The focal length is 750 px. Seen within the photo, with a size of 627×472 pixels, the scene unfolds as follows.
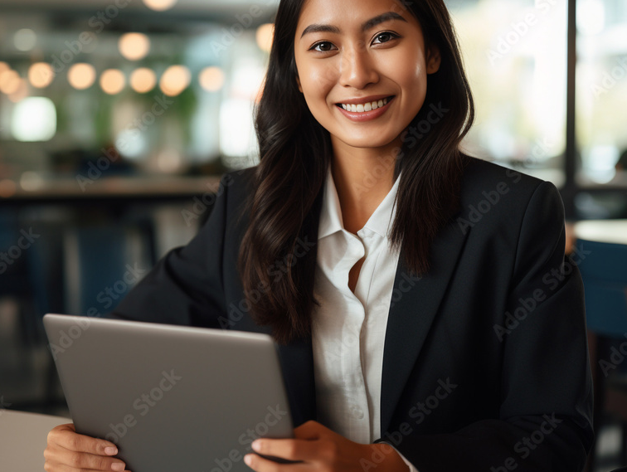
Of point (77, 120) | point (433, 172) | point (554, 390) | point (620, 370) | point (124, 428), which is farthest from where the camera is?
point (77, 120)

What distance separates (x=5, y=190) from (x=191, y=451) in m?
2.93

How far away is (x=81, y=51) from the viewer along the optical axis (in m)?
3.55

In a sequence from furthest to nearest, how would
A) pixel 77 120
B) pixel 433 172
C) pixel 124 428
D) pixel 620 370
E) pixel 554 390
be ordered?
pixel 77 120 → pixel 620 370 → pixel 433 172 → pixel 554 390 → pixel 124 428

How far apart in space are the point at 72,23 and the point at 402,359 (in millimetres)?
2890

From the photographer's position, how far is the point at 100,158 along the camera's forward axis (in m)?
3.61

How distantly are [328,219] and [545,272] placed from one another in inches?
16.7

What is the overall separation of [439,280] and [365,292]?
0.16 m

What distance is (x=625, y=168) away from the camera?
438 centimetres

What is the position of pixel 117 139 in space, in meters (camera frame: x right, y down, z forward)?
(-0.95, -0.47, 3.64)

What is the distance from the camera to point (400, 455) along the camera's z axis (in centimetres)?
99

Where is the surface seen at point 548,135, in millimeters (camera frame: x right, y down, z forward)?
(1340, -573, 4290)

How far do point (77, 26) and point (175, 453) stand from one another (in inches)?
120

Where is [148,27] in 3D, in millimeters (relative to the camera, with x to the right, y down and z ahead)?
(-808, -1016, 3638)

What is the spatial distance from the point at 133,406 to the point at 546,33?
3858 millimetres

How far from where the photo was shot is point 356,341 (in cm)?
134

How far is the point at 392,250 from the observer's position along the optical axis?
53.8 inches

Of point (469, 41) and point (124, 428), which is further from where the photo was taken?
point (469, 41)

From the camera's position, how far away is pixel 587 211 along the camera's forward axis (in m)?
4.37

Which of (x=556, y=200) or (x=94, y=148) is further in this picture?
(x=94, y=148)

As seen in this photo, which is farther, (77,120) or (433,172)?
(77,120)

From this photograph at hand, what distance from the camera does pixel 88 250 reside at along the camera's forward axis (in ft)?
10.8

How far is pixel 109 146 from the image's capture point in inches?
143
